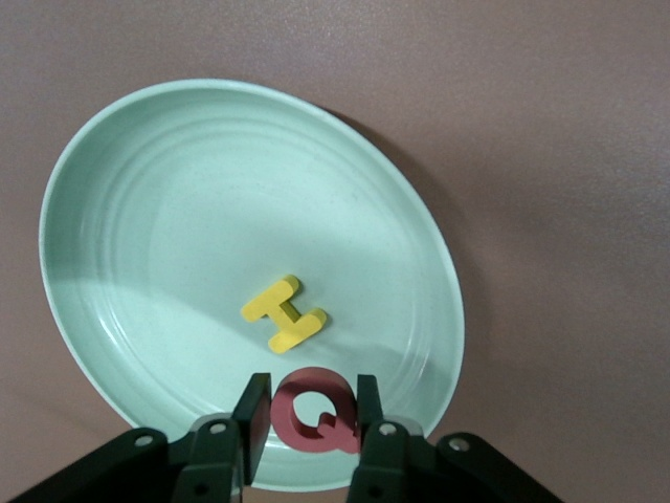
In this image, the depth of the spot at pixel [283, 199] is roughly 0.18 meters.
The spot at pixel [226, 204] lies at roughly 0.19 meters from the camera.
The z-distance from the camera to the spot at pixel [624, 356] is 0.17 meters.
The direct distance between the spot at pixel [624, 356] and the spot at pixel [262, 134] works out to 0.18 meters.
Relative to the camera, the spot at pixel [262, 134] sits at a depth of 0.17 meters.
From the viewpoint of this photo, the spot at pixel [264, 187] is 0.18 meters away.
The segment joining the spot at pixel [259, 146] and the spot at pixel [226, 204] has a length of 0.03 meters.
